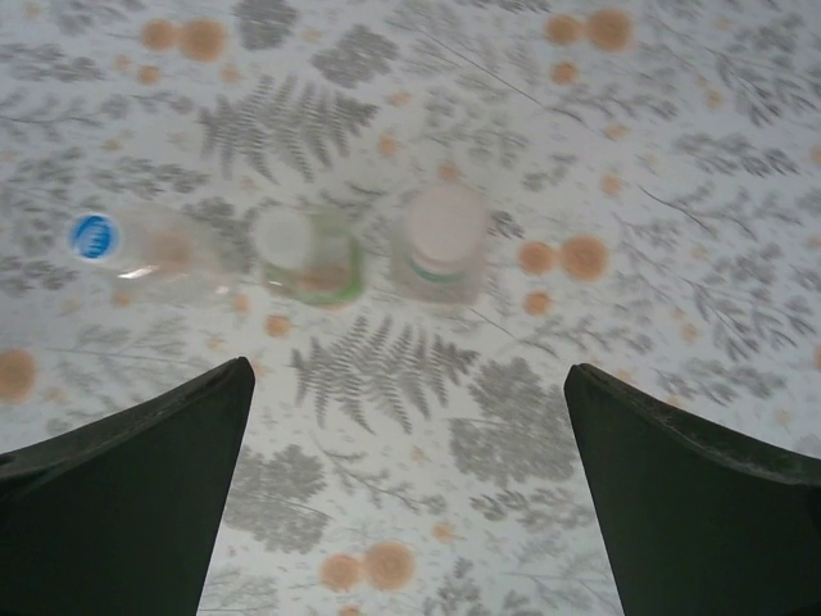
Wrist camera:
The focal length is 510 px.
> Does the bottle cap @ x=284, y=234 lie closer than 30 cm to the tips of the claw?
(a) No (b) Yes
(b) Yes
